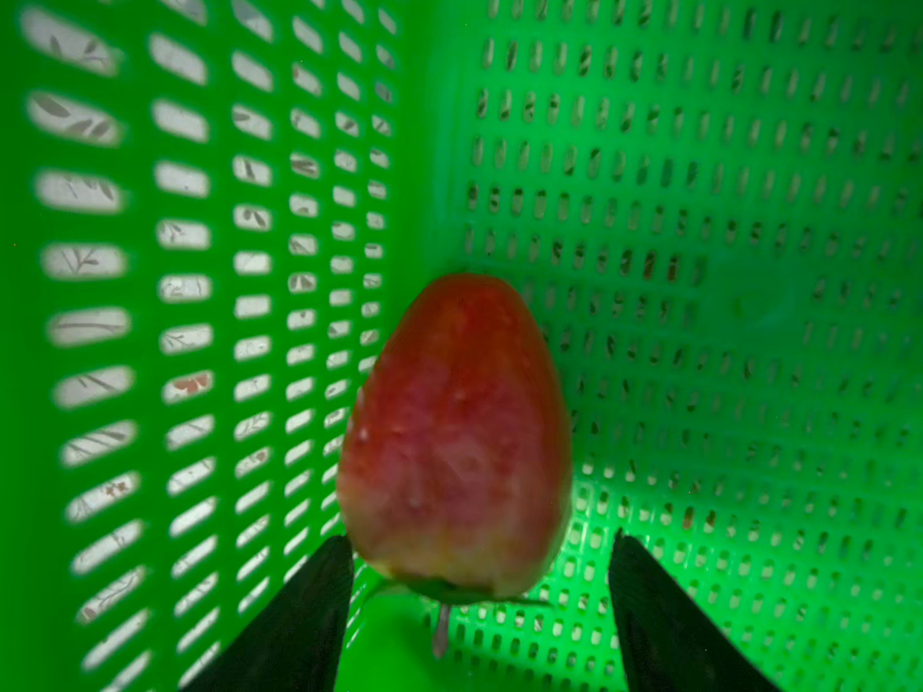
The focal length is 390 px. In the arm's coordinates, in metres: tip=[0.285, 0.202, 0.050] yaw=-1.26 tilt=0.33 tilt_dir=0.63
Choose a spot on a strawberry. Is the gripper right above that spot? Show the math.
Strawberry: pixel (457, 432)
Where the gripper would land: (478, 558)
Gap right in the image ≈ -0.005 m
Gap up in the image ≈ 0.030 m
Image right, in the arm's axes = (cos(yaw), sin(yaw)) = (cos(-1.26), sin(-1.26)) = (0.306, -0.952)
Image up, in the arm's axes = (-sin(yaw), cos(yaw)) = (0.952, 0.306)
Move = gap right × image right + gap up × image up = -0.005 × (0.306, -0.952) + 0.030 × (0.952, 0.306) = (0.027, 0.014) m
Goal = tip + move = (0.285, 0.202) + (0.027, 0.014) = (0.312, 0.216) m
Distance to move = √(0.027² + 0.014²) = 0.030 m
Lined up (within 0.02 m)? 0.030 ≥ 0.02, so no
